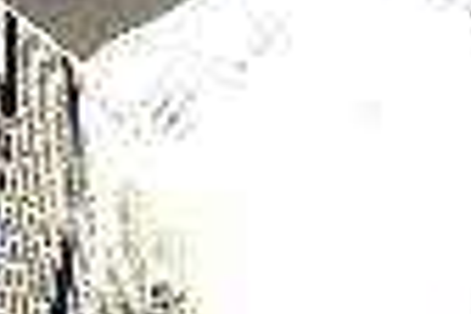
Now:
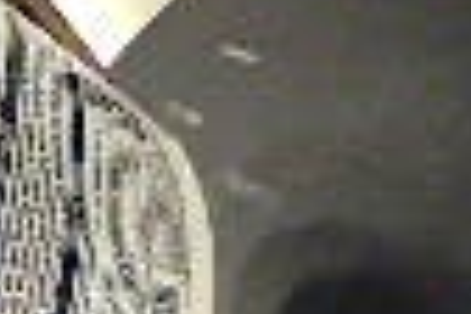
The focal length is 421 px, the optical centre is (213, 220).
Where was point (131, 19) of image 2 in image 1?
out of view
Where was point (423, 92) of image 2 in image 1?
out of view
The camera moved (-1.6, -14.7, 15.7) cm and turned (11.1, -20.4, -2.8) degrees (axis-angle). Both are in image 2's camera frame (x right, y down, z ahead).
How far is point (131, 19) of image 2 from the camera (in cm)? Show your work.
In image 1: out of view, so can't triangulate
Estimated depth ≈ 84.7 cm
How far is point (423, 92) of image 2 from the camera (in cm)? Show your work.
In image 1: out of view, so can't triangulate
Estimated depth ≈ 22.3 cm
